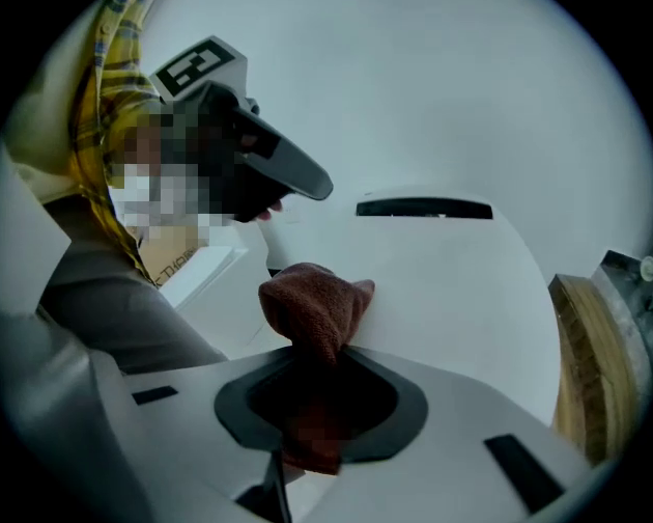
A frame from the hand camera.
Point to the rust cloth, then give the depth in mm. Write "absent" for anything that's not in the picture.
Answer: (310, 299), 100 mm
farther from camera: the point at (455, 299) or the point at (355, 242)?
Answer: point at (355, 242)
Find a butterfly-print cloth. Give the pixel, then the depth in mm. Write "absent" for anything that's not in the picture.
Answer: absent
